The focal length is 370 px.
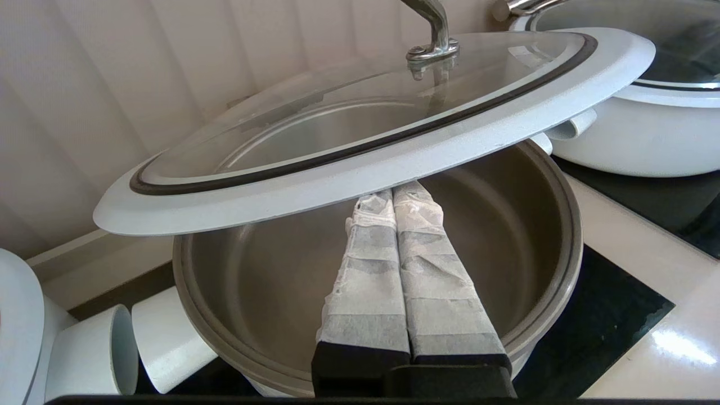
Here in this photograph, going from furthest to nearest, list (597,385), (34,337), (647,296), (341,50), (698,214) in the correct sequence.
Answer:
(341,50) > (698,214) > (647,296) > (597,385) > (34,337)

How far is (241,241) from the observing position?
37.1 centimetres

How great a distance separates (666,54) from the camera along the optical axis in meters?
0.511

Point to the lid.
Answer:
(360, 168)

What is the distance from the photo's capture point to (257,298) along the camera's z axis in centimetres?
34.5

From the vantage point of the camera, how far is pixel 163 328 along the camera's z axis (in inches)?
9.92

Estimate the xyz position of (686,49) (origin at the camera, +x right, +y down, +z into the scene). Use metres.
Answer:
(0.449, -0.219, 0.499)

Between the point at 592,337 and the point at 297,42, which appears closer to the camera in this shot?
the point at 592,337

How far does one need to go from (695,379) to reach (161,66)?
589 millimetres

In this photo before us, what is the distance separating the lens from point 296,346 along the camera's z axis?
1.039ft

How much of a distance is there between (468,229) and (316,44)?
0.313 meters

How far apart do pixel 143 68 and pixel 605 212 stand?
551 mm

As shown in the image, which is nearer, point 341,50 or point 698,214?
point 698,214

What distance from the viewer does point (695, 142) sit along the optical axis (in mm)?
388

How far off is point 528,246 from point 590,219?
136 mm

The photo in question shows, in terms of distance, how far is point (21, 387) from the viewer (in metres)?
0.209

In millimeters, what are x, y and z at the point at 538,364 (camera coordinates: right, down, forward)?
(149, 132, 305)

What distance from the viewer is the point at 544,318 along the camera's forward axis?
21.2 cm
